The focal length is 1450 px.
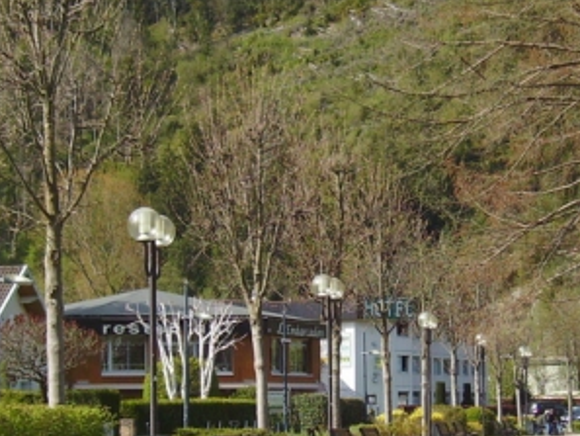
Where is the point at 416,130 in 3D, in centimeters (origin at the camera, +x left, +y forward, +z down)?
(-198, 2265, -137)

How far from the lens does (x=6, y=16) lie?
22150 millimetres

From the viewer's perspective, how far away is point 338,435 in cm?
3162

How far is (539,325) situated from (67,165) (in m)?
9.64

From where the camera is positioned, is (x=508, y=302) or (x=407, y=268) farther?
(x=407, y=268)

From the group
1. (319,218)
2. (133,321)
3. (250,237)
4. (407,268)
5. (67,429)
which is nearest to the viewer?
(67,429)

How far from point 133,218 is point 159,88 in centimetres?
482

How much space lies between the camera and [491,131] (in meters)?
22.5

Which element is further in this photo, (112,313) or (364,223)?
(112,313)

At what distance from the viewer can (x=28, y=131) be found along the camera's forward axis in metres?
22.7

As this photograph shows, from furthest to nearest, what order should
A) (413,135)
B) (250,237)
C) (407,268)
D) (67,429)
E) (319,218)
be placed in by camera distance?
(407,268) > (319,218) > (250,237) > (413,135) > (67,429)

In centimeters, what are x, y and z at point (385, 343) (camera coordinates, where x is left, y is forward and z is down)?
(-313, 4738, 409)

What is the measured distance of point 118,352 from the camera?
65.0m

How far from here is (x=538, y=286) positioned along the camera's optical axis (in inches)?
935

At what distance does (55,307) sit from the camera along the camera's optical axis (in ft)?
68.8

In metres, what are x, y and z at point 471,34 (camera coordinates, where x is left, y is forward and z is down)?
(-2.82, 22.61, -2.85)

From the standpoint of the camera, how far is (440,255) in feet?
83.2

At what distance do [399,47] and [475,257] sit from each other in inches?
140

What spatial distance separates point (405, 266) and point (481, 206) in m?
25.9

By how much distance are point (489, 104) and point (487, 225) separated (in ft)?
8.64

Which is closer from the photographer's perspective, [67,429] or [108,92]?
[67,429]

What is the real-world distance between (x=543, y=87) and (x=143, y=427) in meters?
23.5

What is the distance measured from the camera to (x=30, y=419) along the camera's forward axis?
17.8 meters
